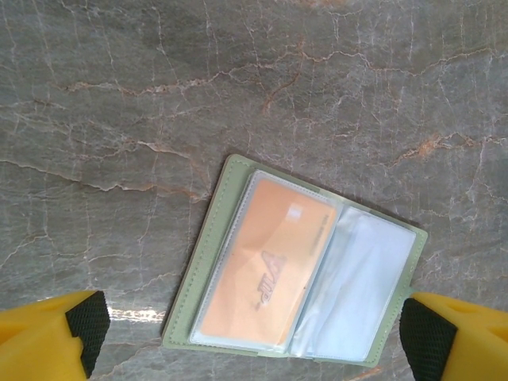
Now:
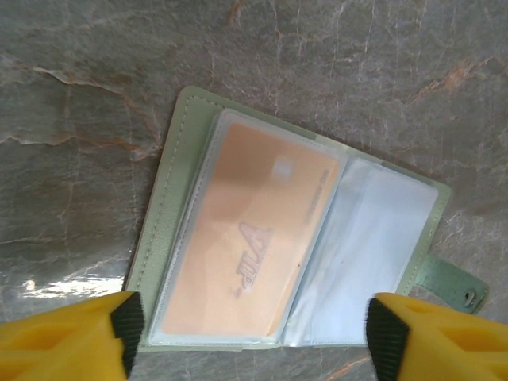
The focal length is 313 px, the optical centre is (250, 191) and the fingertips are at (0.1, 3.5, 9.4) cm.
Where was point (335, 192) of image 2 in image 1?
[333, 232]
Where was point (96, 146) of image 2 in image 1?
[168, 192]
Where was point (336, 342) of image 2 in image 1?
[334, 357]
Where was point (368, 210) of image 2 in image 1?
[360, 247]
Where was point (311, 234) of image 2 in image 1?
[314, 263]
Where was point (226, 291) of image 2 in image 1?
[249, 304]
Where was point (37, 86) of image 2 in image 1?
[138, 153]
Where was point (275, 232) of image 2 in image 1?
[287, 259]
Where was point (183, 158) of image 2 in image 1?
[226, 203]
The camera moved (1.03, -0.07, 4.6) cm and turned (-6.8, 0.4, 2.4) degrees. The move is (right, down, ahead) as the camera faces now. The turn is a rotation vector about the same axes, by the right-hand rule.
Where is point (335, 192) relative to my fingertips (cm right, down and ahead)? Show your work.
Same point in image 1: (333, 232)
Lens distortion: small
Corrected for the turn = (333, 232) rotated by (6.8, -0.4, -2.4) degrees = (331, 191)
Disparity in x = 331 - 335 = -4 px, too small to triangulate
Depth by eye ~ 13.8 cm
Right of the camera = (x - centre x) * depth / focal length = (335 - 250) * 13.8 / 313 = 3.7 cm
Down from the camera = (y - centre y) * depth / focal length = (192 - 191) * 13.8 / 313 = 0.0 cm
Offset = (right, down, depth) - fingertips = (3.7, 0.0, 13.8) - (0.1, 3.5, 9.4) = (3.6, -3.5, 4.4) cm
Between the fingers? no
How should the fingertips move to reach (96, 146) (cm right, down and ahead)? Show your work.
Same point in image 1: (168, 192)
Lens distortion: small
Corrected for the turn = (168, 192) rotated by (6.8, -0.4, -2.4) degrees = (164, 158)
Disparity in x = 164 - 96 = 68 px
Pixels from centre = 164 - 250 = -86 px
Depth = (focal length * move right - pixels from centre * move ahead) / disparity = (313 * 1.03 - (-86) * 4.6) / 68 = (322.39 - (-395.6)) / 68 = 717.99 / 68 = 10.6 cm
Right of the camera = (x - centre x) * depth / focal length = (96 - 250) * 10.6 / 313 = -5.2 cm
Down from the camera = (y - centre y) * depth / focal length = (146 - 191) * 10.6 / 313 = -1.5 cm
Offset = (right, down, depth) - fingertips = (-5.2, -1.5, 10.6) - (0.1, 3.5, 9.4) = (-5.3, -5.0, 1.2) cm
Between the fingers? no
